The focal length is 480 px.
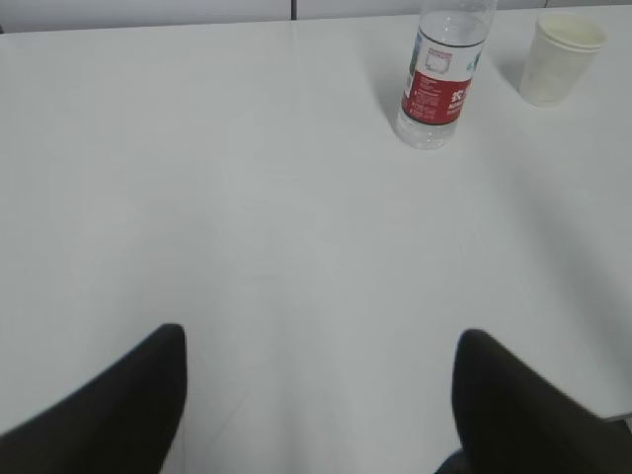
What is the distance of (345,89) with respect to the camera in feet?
1.880

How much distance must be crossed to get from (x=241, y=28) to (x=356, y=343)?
470mm

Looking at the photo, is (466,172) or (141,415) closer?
(141,415)

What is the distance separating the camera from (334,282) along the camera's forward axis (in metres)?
0.395

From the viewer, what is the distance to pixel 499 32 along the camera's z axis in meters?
0.679

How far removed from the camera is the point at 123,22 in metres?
0.668

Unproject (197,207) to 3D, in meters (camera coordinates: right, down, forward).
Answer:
(-0.108, -0.012, 0.440)

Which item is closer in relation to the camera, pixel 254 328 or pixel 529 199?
pixel 254 328

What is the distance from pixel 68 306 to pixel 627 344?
0.424m

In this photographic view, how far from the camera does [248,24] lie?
25.96 inches

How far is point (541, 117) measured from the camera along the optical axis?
0.557 metres

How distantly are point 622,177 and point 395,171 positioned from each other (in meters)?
0.231

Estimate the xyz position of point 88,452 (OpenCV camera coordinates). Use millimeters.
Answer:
(-33, 34, 71)

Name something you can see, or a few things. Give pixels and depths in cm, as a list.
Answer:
- bare white table (248, 227): 42.8 cm

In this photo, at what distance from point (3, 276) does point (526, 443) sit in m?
0.409

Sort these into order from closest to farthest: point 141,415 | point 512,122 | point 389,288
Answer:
point 141,415
point 389,288
point 512,122

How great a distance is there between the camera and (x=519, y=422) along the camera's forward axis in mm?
87

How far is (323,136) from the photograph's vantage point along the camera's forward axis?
515mm
